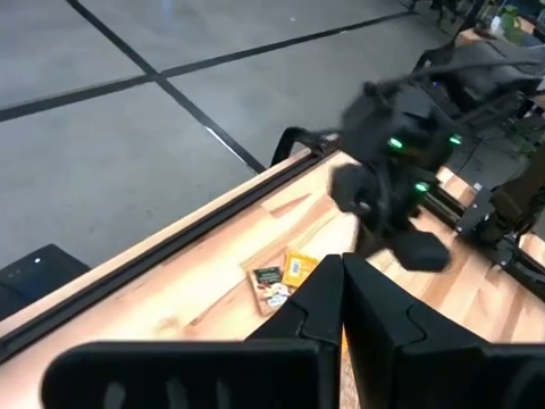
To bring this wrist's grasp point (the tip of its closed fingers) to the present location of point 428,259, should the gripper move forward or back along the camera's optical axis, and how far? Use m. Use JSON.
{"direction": "forward", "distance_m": 0.243}

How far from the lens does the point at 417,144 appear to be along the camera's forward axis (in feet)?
1.096

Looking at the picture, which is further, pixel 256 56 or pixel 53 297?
pixel 256 56

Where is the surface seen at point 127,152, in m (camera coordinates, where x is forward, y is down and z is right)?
(1.792, -0.241, -0.670)

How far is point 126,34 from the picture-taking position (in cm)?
241.2

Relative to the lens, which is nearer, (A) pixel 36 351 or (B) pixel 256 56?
(A) pixel 36 351

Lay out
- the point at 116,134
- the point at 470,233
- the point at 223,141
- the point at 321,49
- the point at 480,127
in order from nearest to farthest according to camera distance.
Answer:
the point at 480,127
the point at 470,233
the point at 116,134
the point at 223,141
the point at 321,49

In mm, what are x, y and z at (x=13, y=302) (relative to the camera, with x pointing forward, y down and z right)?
(766, 193, -505)

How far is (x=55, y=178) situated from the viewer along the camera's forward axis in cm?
160.2

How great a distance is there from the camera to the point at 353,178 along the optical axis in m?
0.374

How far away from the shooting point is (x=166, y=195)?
1692mm

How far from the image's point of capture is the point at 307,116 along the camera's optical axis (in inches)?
93.41

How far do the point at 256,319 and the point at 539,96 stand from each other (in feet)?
1.415

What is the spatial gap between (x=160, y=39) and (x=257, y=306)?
2414mm

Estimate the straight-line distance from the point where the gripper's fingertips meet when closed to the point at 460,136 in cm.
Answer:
28.5

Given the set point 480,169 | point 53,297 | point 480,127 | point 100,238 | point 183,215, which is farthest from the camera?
point 480,169

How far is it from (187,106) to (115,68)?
466 millimetres

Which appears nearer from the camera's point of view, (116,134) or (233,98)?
(116,134)

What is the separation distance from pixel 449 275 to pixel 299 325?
0.691m

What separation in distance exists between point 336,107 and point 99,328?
2.330 metres

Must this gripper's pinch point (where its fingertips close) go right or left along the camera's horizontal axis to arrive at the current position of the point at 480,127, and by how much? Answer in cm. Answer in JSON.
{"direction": "right", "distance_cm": 17.1}

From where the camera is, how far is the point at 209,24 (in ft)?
9.148

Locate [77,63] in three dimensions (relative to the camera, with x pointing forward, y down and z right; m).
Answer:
(2.110, -0.770, -1.053)

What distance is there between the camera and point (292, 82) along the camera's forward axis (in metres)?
2.591

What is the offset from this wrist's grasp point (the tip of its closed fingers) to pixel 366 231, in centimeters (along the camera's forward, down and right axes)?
(32.9, 1.2, 9.2)

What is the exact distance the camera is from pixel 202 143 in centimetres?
196.6

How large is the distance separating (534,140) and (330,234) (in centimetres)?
245.8
